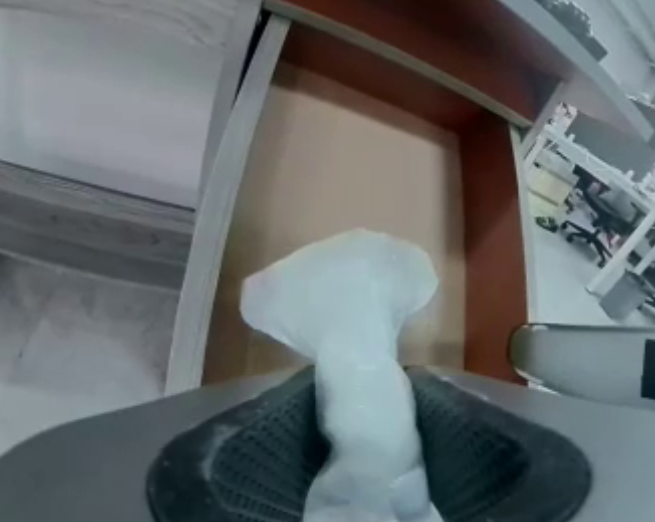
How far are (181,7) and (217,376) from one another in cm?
18.8

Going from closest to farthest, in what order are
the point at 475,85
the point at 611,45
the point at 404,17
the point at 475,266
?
the point at 404,17 < the point at 475,85 < the point at 475,266 < the point at 611,45

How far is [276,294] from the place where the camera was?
124mm

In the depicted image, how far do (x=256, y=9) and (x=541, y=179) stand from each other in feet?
9.380

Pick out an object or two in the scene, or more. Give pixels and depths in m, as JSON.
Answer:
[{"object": "open desk drawer", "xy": [344, 155], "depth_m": 0.197}]

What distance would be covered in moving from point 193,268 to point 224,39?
0.119 meters

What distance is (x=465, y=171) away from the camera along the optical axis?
0.231m

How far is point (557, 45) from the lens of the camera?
0.104 metres

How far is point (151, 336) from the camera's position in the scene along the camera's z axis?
678 millimetres

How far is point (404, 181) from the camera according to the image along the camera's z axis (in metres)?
0.212

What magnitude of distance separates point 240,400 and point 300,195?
124mm

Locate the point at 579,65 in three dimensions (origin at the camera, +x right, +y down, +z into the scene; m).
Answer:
(0.139, -0.105, 0.111)

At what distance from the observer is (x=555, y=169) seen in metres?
2.069

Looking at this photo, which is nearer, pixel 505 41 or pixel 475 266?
pixel 505 41

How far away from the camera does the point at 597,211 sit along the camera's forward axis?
83.63 inches

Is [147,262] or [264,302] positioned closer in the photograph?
[264,302]

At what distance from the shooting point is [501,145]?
0.194 m

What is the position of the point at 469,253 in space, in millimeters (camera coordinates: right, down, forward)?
(108, -3, 216)
